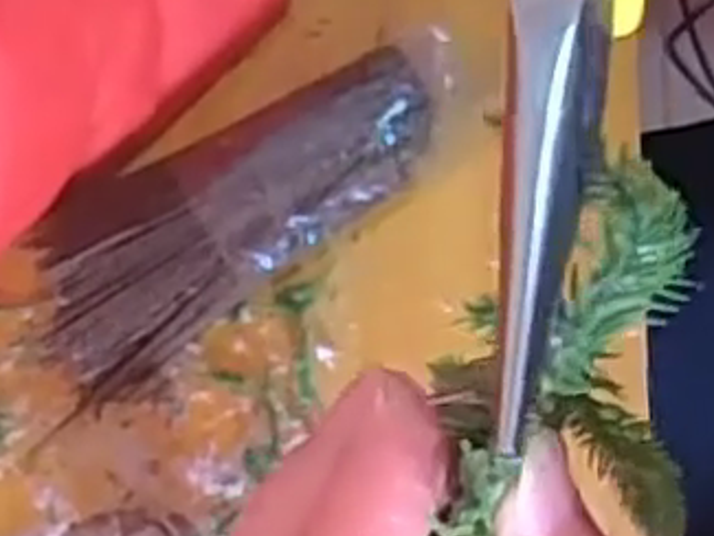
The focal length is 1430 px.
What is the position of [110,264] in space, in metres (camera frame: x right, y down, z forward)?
(-0.064, -0.001, 0.378)

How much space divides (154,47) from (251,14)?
3.3cm

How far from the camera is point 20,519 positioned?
0.38 meters

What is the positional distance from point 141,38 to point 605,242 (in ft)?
0.78

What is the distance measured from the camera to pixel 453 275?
39.5 centimetres

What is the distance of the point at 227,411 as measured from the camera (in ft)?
1.25

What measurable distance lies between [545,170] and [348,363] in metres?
0.23

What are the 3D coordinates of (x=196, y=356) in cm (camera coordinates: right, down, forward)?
(-4.3, 2.4, 38.8)

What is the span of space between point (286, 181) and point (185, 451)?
77 millimetres

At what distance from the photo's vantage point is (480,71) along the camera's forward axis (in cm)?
40.8

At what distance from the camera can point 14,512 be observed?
37.6cm

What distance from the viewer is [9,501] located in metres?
0.38

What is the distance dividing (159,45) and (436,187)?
84mm

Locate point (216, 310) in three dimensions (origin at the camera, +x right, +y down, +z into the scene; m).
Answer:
(-0.038, 0.012, 0.384)

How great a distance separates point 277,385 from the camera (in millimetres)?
383

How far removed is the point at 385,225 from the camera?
0.40 meters

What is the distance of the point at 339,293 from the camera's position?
0.39 m
